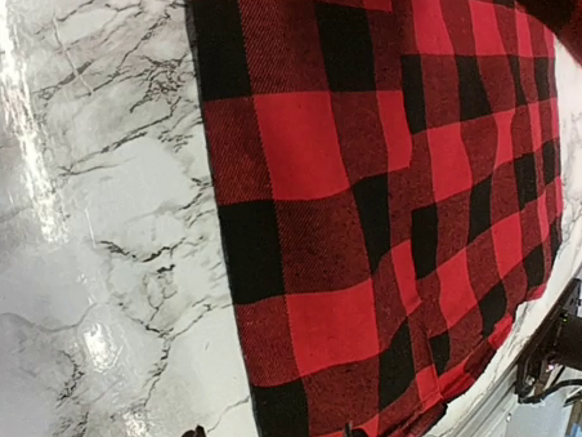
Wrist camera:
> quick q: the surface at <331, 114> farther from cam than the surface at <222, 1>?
yep
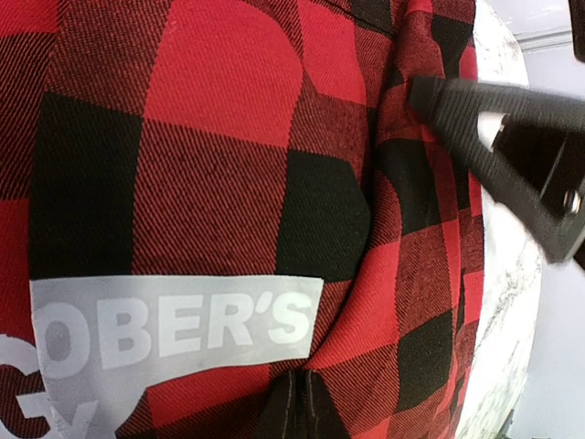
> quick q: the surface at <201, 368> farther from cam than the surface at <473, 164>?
nope
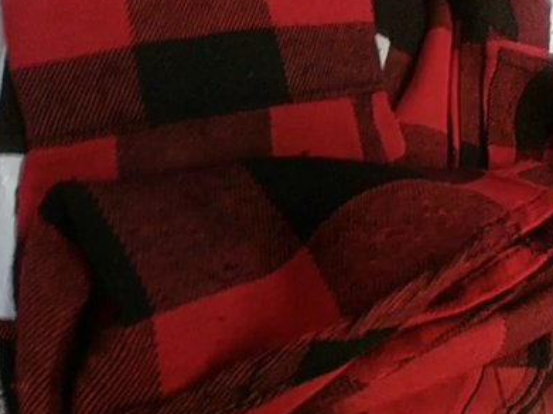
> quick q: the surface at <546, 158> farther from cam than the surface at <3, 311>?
yep
